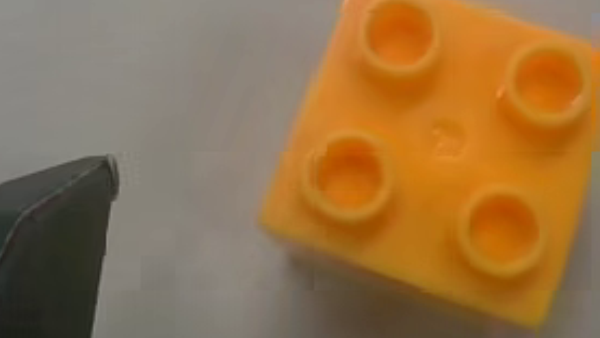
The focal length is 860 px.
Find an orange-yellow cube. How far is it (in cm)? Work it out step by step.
Location: (436, 159)
Edge pixels: (305, 100), (585, 193)
Apparent span = √((585 − 305)² + (193 − 100)²) = 295 px
Actual span ≈ 3.3 cm
Depth = focal length × actual span / apparent span = 860 × 3.3 / 295 = 9.6 cm
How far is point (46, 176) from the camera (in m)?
0.090
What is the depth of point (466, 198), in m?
0.096
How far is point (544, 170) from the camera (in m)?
0.097
